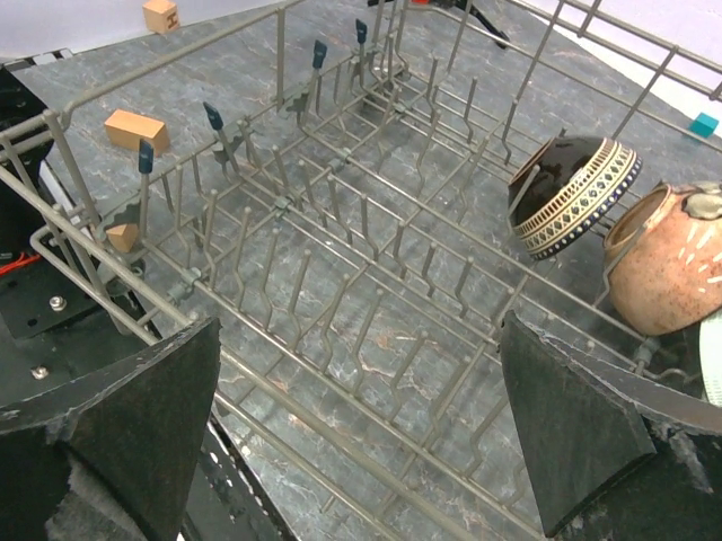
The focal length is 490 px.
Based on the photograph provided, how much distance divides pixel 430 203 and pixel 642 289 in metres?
0.21

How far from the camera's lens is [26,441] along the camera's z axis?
0.06m

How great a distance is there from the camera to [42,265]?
37.7 centimetres

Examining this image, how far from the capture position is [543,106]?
61.6 centimetres

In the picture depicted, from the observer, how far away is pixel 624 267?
356 mm

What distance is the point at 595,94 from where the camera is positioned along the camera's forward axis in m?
0.65

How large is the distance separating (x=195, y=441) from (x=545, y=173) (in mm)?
326

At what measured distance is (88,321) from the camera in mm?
367

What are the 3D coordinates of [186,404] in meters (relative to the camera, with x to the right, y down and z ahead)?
(-0.043, 0.033, 0.120)

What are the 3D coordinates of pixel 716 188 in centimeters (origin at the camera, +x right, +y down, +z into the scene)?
(24.8, -5.7, 33.5)

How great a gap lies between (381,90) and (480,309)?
0.30m

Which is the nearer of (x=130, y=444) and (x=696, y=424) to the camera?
(x=696, y=424)

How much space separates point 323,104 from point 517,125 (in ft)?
0.77

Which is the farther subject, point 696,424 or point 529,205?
point 529,205

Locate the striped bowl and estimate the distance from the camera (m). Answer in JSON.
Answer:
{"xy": [572, 194], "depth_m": 0.350}

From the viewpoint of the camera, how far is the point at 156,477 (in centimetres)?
10.3

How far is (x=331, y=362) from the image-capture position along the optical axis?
14.89 inches
